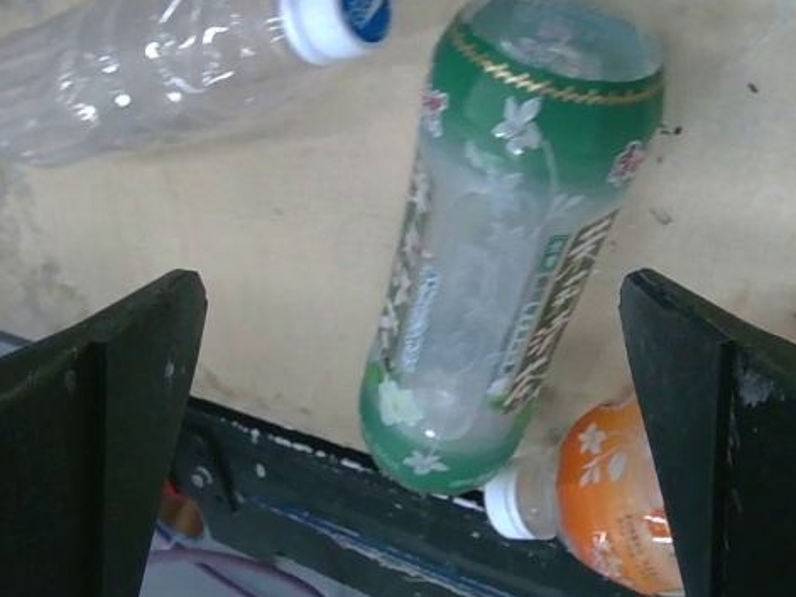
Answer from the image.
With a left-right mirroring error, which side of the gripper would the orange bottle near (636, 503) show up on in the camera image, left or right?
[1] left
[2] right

1

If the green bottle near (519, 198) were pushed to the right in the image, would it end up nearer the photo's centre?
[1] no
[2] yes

1

